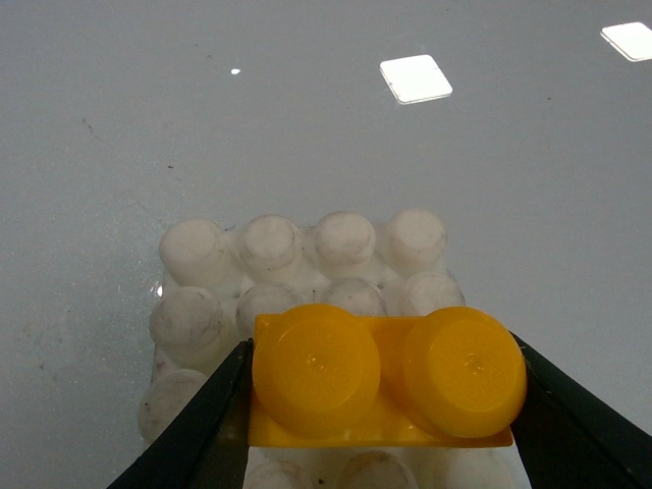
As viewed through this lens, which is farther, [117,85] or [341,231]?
[117,85]

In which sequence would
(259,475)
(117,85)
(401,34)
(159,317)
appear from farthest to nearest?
(401,34)
(117,85)
(159,317)
(259,475)

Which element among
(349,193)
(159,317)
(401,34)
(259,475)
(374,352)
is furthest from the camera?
(401,34)

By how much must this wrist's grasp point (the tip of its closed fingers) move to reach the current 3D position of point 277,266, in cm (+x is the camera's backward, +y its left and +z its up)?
(-5.6, 2.8, 1.5)

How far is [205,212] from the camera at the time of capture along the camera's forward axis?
20.1cm

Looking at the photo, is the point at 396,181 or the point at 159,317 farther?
the point at 396,181

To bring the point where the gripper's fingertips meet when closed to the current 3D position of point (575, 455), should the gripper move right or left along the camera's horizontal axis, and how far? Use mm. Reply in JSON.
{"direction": "right", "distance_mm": 35}

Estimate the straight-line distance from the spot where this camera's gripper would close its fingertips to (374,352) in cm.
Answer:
1.9

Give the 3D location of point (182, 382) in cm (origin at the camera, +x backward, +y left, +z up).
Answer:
(-12.8, 4.5, -4.2)

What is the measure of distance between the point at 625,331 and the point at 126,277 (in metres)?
0.224

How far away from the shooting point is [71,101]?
238 millimetres

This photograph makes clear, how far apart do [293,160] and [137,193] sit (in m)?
0.082

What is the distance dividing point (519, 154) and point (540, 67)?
0.089 metres

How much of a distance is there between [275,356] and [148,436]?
6.9cm

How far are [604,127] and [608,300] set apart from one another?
121mm

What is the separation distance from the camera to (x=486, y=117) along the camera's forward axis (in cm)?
24.5

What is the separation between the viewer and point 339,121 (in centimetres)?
23.8

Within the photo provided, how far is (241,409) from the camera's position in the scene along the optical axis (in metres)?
0.085

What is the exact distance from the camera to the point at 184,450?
0.214 ft

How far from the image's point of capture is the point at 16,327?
168mm

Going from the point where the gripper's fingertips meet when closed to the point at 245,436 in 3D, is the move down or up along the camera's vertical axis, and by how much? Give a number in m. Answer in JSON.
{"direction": "down", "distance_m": 0.019}

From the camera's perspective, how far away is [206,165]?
8.53 inches

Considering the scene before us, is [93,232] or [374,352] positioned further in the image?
[93,232]

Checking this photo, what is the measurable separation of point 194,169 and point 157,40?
0.399ft

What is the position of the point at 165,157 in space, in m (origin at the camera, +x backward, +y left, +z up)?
(-0.219, 0.086, 0.050)

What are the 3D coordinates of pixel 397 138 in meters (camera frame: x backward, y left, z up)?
(-0.233, -0.041, 0.064)

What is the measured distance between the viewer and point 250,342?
0.315 feet
